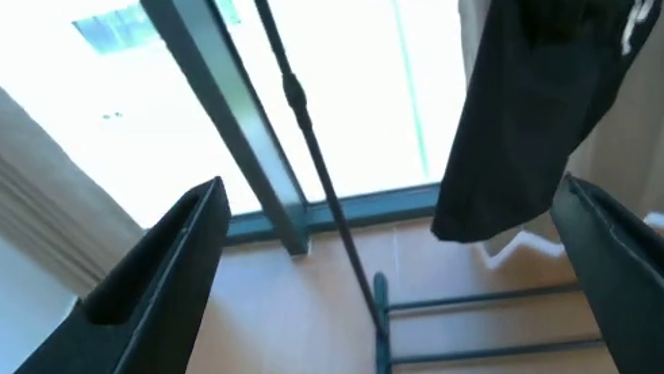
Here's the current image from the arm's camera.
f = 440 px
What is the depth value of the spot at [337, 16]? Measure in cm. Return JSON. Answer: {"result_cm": 111.8}
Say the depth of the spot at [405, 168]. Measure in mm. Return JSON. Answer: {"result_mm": 1517}
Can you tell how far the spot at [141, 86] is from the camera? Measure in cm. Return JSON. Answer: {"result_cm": 123.9}
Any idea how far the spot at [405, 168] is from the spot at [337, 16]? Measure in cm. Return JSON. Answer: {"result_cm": 58.5}
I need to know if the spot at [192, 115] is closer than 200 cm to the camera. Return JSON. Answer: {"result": true}
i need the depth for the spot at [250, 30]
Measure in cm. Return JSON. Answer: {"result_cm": 116.0}
